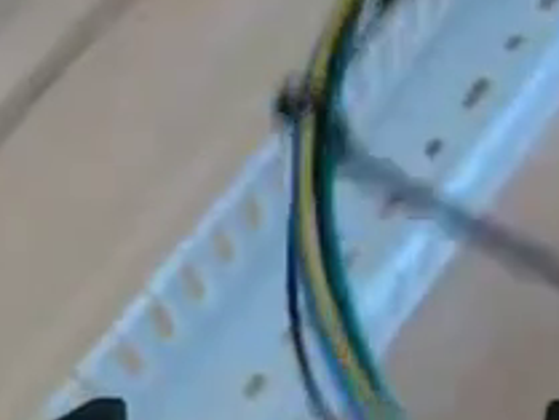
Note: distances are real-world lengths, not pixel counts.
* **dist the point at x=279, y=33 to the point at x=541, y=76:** 9.3 centimeters
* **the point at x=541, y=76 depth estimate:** 29.8 centimeters
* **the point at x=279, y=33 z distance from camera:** 32.4 centimeters
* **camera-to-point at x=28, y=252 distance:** 29.1 centimeters
